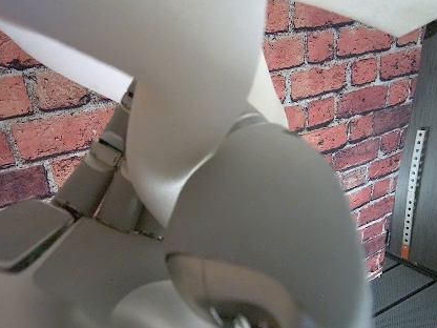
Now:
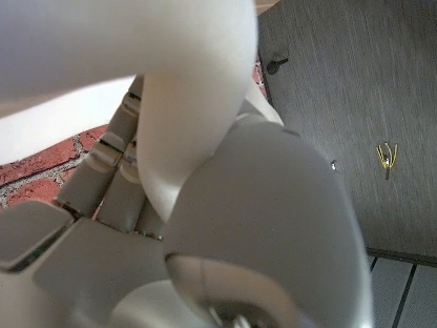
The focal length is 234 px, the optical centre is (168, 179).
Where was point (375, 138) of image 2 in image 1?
out of view
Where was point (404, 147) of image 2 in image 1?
out of view
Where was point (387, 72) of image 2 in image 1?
out of view
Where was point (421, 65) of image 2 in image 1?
out of view
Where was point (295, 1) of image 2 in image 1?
out of view
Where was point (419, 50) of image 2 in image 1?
out of view
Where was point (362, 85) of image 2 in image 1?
out of view
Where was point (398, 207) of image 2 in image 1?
out of view
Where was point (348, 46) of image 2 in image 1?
out of view
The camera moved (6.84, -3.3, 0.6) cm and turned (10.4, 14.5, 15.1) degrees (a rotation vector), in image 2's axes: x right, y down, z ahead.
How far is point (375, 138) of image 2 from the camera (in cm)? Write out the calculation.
Same point in image 1: out of view, so can't triangulate
Estimated depth ~ 150.2 cm
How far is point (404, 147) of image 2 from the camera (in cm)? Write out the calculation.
Same point in image 1: out of view, so can't triangulate
Estimated depth ~ 143.0 cm
